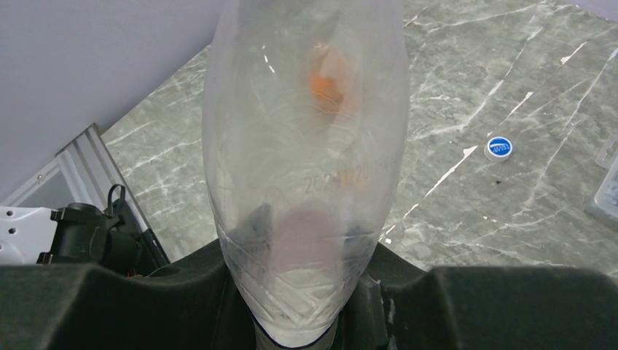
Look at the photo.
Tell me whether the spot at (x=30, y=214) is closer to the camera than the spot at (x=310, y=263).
No.
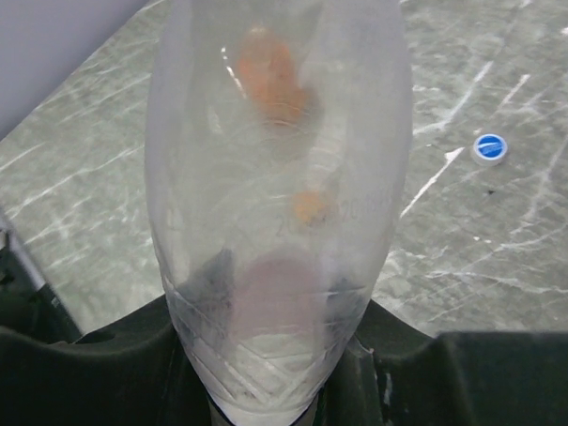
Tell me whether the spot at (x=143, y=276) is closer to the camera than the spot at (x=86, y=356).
No.
